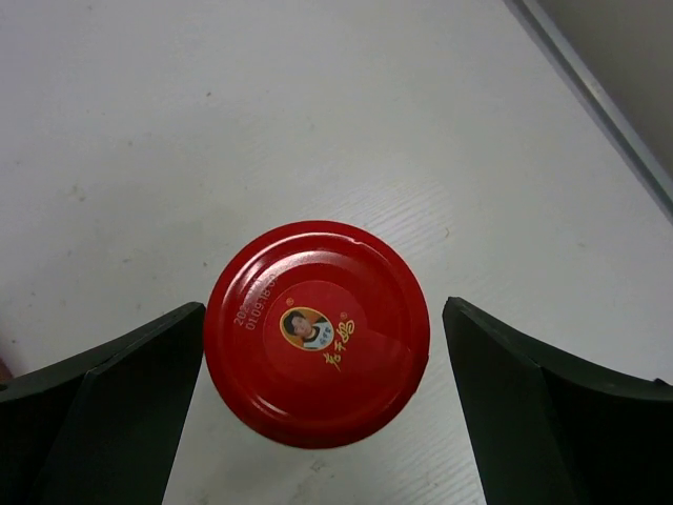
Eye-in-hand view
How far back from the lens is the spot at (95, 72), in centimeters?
27.4
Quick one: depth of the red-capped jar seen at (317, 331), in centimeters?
11.7
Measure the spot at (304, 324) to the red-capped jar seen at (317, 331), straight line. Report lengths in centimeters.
0.4
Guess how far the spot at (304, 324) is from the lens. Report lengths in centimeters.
11.7
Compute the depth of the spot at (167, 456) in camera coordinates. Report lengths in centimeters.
11.3
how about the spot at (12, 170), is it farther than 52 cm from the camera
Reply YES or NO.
NO
